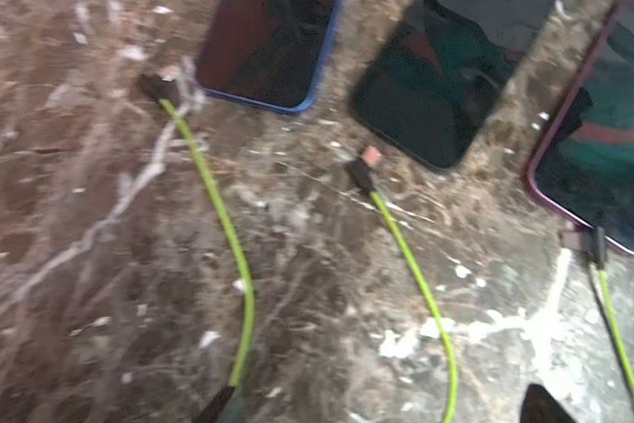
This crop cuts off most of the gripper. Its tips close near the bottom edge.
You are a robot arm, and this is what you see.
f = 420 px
Compared with the jaws, the dark phone at pixel (425, 95) is off to the right.
Compared with the jaws, the blue phone at pixel (271, 28) is off to the left.
Depth-wise, along the approach, the dark phone at pixel (425, 95) lies in front of the fingers by 0.16 metres.
In the wrist camera image, pointing straight at the blue phone at pixel (271, 28) requires the gripper to move up.
